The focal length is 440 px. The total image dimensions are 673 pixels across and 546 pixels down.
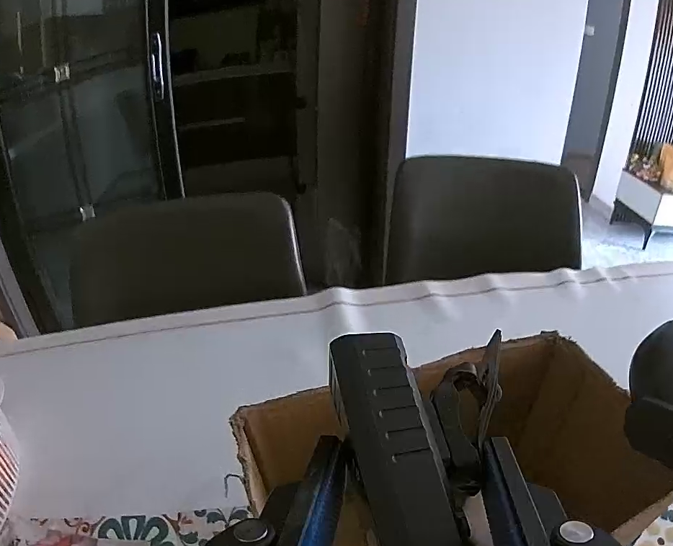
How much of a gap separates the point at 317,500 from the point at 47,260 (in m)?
1.764

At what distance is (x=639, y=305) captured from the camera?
55.6 centimetres

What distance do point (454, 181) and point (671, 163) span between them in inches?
85.46

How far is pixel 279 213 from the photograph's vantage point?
1.997ft

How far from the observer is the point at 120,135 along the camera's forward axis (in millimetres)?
1281

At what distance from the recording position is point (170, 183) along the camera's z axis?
4.540 feet

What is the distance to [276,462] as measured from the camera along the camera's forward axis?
0.878 feet

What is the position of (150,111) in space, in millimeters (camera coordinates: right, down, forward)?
(-601, -521, 1256)

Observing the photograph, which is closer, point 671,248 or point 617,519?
point 617,519

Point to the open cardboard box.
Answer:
(569,418)

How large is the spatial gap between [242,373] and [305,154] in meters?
1.237

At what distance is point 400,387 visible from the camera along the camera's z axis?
0.107 m

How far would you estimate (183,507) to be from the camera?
0.337 m

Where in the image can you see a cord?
(460, 439)

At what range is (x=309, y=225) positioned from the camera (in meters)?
1.734

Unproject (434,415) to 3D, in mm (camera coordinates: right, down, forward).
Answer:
(25, 37, 109)

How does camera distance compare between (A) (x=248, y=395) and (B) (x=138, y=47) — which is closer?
(A) (x=248, y=395)

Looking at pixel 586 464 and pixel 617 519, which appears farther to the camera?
pixel 586 464

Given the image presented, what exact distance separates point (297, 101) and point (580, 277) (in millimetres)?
1179
